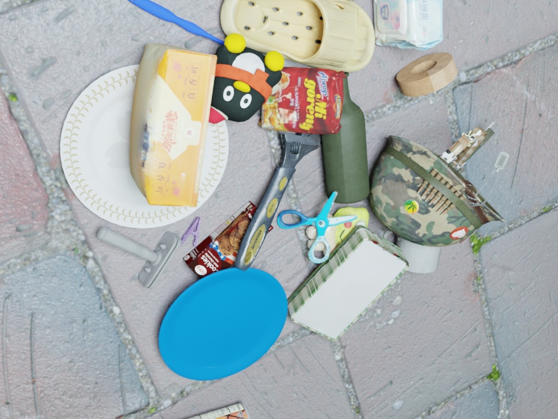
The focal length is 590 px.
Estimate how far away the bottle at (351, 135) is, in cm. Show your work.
Edges: (345, 73), (354, 202)
Physical span ≈ 20.7 cm
Span in pixels = √((354 - 345)² + (202 - 73)²) = 129 px
Distance from the camera = focal length × physical span / span in pixels = 590 × 20.7 / 129 = 94.7 cm
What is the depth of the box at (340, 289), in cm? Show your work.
Edges: (388, 240), (303, 326)
Physical span ≈ 20.7 cm
Span in pixels = √((388 - 303)² + (326 - 240)²) = 121 px
Distance from the camera = focal length × physical span / span in pixels = 590 × 20.7 / 121 = 100.9 cm
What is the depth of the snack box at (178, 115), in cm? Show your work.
Edges: (179, 49), (158, 204)
Physical span ≈ 20.7 cm
Span in pixels = √((179 - 158)² + (204 - 49)²) = 156 px
Distance from the camera = focal length × physical span / span in pixels = 590 × 20.7 / 156 = 78.3 cm
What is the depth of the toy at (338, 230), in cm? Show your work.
Edges: (306, 246), (368, 210)
Physical span ≈ 12.2 cm
Span in pixels = √((368 - 306)² + (246 - 210)²) = 72 px
Distance from the camera = focal length × physical span / span in pixels = 590 × 12.2 / 72 = 100.0 cm
